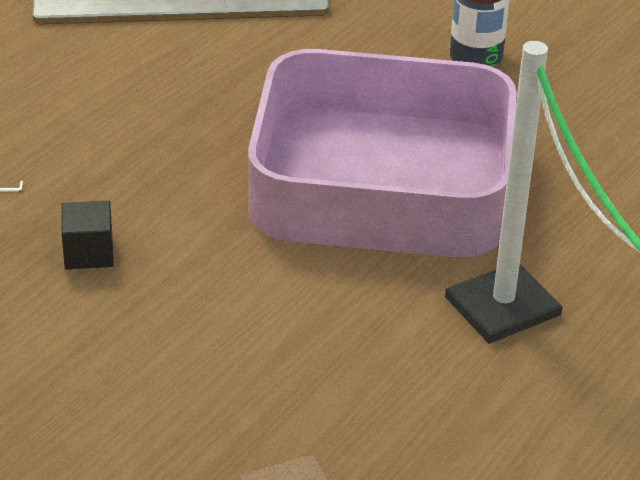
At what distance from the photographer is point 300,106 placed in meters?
1.90

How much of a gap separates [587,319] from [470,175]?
0.23 metres

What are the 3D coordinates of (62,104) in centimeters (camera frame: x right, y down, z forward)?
(-27.9, -14.7, 189.7)

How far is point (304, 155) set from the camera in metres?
1.83

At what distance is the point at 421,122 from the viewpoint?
188.4 centimetres

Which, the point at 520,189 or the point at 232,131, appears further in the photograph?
the point at 232,131

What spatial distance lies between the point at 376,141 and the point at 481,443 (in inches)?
17.23

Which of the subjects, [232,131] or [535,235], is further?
[232,131]

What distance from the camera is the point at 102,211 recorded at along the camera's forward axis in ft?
5.54

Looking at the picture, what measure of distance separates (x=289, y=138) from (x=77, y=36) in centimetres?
30.9

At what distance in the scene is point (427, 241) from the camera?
171.2 cm

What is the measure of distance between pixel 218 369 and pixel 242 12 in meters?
0.58

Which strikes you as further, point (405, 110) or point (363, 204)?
point (405, 110)

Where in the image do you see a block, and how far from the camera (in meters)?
(87, 234), 1.665 meters

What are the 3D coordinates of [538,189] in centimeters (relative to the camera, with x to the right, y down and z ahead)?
(22.5, -5.2, 180.6)

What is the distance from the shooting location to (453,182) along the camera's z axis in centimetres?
180.6

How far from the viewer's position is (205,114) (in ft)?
6.20

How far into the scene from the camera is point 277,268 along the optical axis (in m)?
1.70
